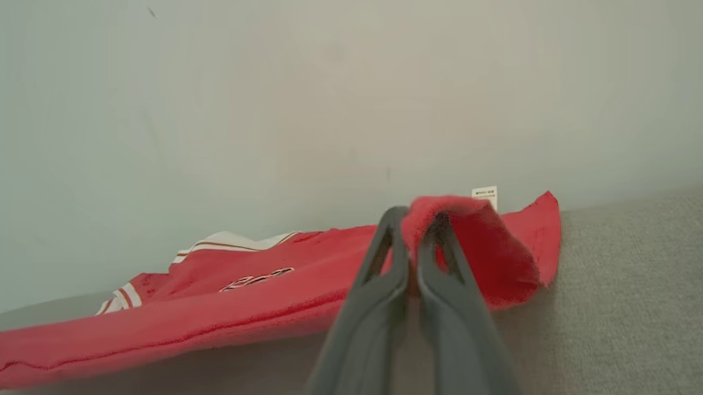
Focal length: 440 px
Pixel [680, 37] — depth?

0.359 m

Ranking pixel [191, 182] and pixel [373, 164] by distance from the camera, which comes out farther?

pixel [191, 182]

Distance from camera: which is greater, pixel [69, 115] or pixel [670, 275]?

pixel [69, 115]

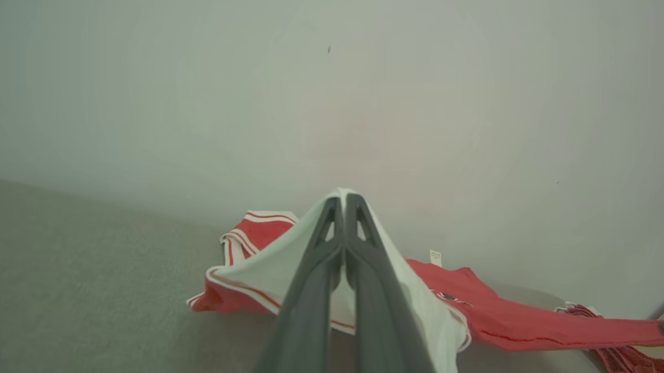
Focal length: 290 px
Pixel [254, 78] — depth?

0.436 m

Ranking pixel [443, 146] and pixel [152, 269] by distance from the camera, which comes out farther?

pixel [443, 146]

Distance from camera: which is greater, pixel [338, 76] or pixel [518, 205]?

pixel [518, 205]

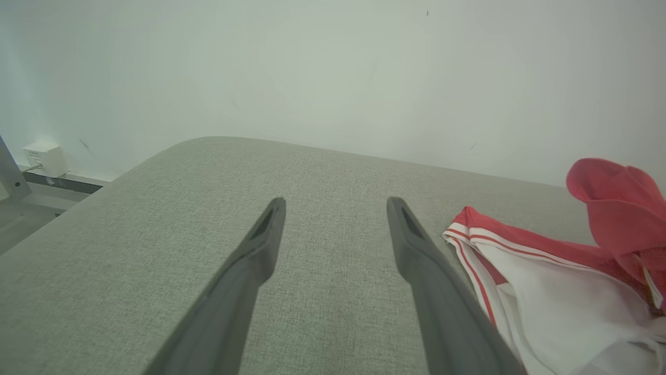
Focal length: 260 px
Pixel [271, 307] — depth?

0.191 m

Ranking pixel [303, 287] and pixel [193, 226] by distance from the camera, which comes out farther?

pixel [193, 226]

Distance from camera: which is greater, pixel [454, 223] or pixel [330, 93]?

pixel [330, 93]

